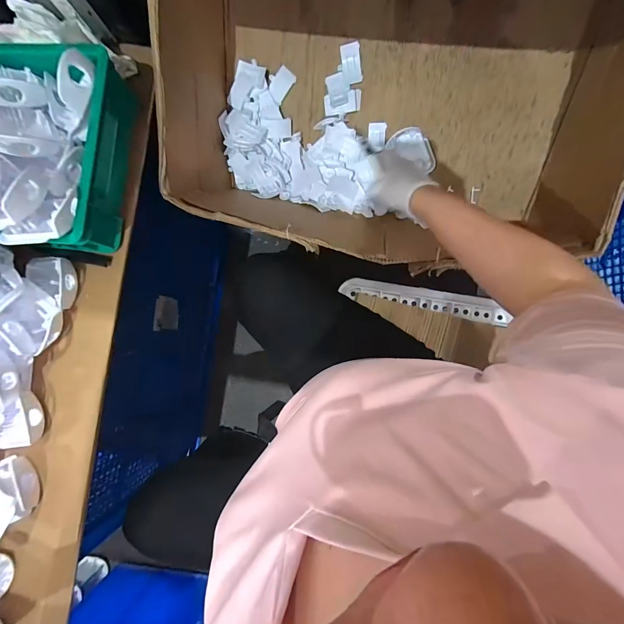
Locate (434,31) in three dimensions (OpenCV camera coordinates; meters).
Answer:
(0.223, -0.509, 0.585)

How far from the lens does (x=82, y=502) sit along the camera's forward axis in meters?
0.48

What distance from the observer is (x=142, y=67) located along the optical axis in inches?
19.42

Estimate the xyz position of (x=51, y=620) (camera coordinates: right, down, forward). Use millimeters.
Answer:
(-368, 436, 455)

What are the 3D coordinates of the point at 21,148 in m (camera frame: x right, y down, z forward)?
(-0.371, -0.209, 0.411)

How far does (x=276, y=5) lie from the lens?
0.59 m

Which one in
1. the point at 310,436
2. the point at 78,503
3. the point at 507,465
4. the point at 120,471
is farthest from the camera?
the point at 120,471

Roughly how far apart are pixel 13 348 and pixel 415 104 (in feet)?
2.60

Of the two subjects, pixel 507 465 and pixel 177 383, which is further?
pixel 177 383

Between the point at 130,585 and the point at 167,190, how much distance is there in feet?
3.81

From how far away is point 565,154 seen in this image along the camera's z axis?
501 mm

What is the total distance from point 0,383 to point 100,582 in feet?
2.90

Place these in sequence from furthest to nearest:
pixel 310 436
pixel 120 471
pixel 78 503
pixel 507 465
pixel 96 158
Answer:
pixel 120 471, pixel 78 503, pixel 96 158, pixel 310 436, pixel 507 465

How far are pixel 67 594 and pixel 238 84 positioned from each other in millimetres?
903

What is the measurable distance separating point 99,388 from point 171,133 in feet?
1.33

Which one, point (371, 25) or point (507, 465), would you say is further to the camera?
point (371, 25)

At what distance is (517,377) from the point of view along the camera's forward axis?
0.20 metres

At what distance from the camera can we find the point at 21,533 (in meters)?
0.47

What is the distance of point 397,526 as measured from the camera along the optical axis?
0.576 feet

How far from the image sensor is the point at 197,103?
0.55m

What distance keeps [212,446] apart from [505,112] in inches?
43.24

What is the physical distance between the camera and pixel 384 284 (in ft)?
2.21
